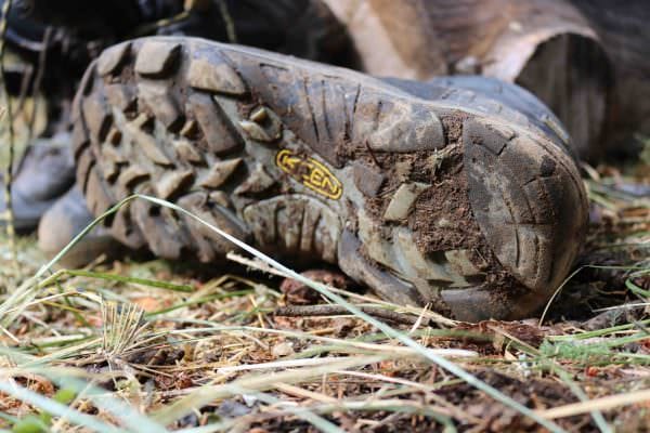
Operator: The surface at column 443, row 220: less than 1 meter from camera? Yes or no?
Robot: Yes
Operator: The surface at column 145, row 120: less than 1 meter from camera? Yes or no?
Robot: Yes
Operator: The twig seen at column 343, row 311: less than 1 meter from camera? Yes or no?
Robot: Yes
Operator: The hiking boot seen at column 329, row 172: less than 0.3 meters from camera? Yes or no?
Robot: No
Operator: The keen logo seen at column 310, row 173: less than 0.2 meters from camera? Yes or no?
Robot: No
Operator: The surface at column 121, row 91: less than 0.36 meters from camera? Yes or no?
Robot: No
